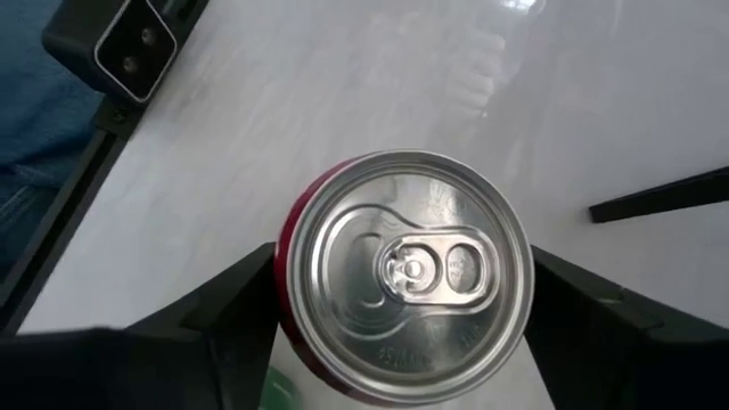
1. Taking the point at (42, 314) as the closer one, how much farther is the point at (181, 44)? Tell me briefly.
35mm, approximately.
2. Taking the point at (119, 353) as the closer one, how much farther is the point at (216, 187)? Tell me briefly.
170mm, approximately.
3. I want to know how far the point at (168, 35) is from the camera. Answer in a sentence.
The depth is 203mm.
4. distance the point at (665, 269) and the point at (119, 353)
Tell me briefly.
Best guess: 286mm.
